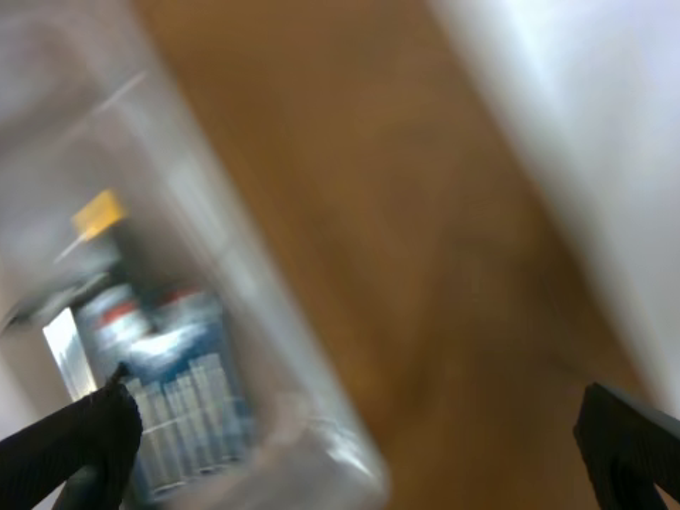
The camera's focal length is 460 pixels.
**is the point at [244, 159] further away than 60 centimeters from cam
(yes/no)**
No

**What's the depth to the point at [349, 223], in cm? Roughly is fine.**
39 centimeters

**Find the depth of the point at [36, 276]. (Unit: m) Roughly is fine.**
0.32 meters

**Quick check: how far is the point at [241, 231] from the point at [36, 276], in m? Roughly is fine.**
0.14 meters

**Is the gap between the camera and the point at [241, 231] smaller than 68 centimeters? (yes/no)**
Yes

